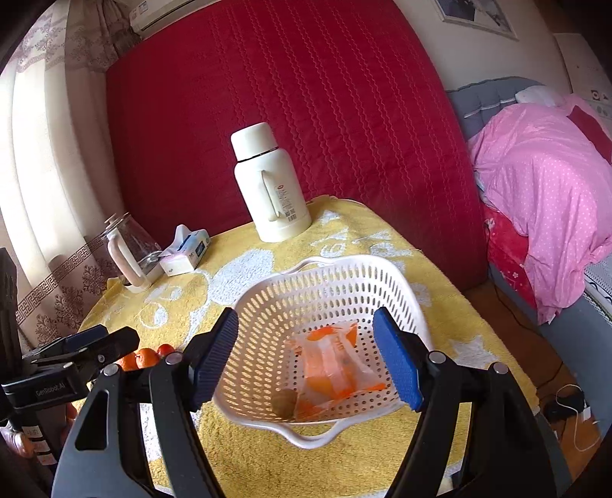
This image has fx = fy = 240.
Operator: In this picture, how far from the camera is the orange packet at (336, 368) in inches? A rough figure will do.
Robot: About 6 inches.
Operator: How much greater is the camera distance to the surface at (192, 185) than to the surface at (372, 288) in inches? A rough figure will do.
Robot: About 29 inches.
Operator: In this picture, how far from the camera is the surface at (265, 379) in inches? A rough figure will do.
Robot: About 8 inches.
Operator: What's the distance from my viewpoint to the surface at (499, 207) in inches? A rough figure will do.
Robot: About 32 inches.
Operator: Which is more close to camera, the surface at (144, 389) or the surface at (327, 190)?
Robot: The surface at (144, 389).
Operator: depth from camera for the surface at (441, 361)
Use inches. A rough figure will do.
Robot: About 3 inches.
Operator: Please compute the straight-line distance between the orange packet at (336, 368) and the surface at (372, 288). Use inches. A rough figure will do.
Robot: About 4 inches.
